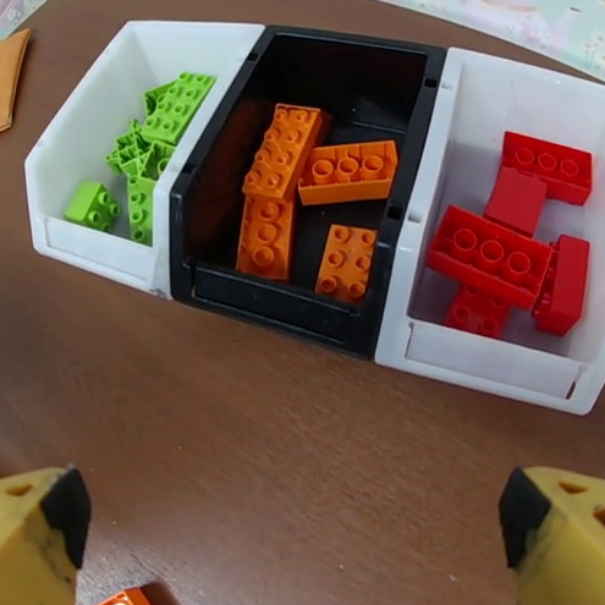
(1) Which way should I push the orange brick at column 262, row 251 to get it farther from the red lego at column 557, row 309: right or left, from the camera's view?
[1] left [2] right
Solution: 1
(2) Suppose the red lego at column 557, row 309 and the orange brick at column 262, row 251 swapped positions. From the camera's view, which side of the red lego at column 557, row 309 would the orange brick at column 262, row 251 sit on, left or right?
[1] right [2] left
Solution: 1
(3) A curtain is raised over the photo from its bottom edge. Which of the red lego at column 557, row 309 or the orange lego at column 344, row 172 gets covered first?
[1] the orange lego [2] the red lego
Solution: 2
